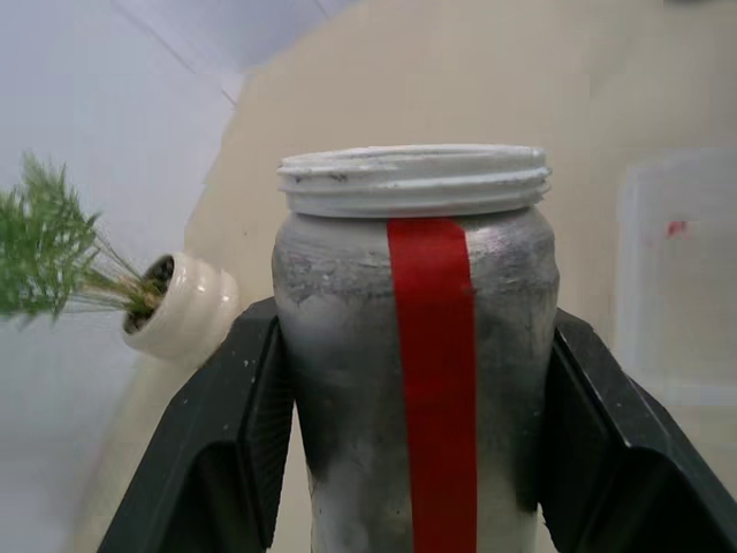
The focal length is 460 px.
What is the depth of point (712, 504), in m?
0.054
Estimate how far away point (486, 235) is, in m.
0.062
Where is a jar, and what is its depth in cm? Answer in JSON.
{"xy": [416, 346], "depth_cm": 6.1}
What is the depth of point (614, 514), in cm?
6.1
